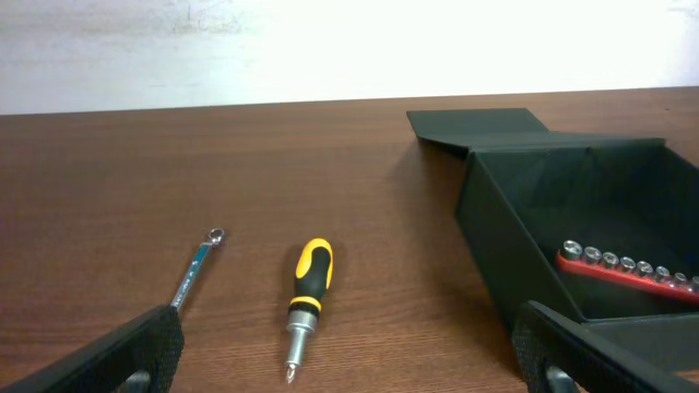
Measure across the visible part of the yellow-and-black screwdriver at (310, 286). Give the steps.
Physical span: about 10.6 cm
Endpoints: (296, 368), (319, 238)
Apparent span = sqrt((319 - 296)^2 + (368 - 238)^2) = 132 px
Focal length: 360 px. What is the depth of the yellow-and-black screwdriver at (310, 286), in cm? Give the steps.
Depth = focal length * physical span / apparent span = 360 * 10.6 / 132 = 28.9 cm
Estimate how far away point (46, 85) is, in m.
0.528
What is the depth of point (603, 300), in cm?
29.8
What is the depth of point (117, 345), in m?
0.071
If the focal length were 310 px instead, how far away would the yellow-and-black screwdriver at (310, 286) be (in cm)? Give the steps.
Depth = focal length * physical span / apparent span = 310 * 10.6 / 132 = 24.9 cm
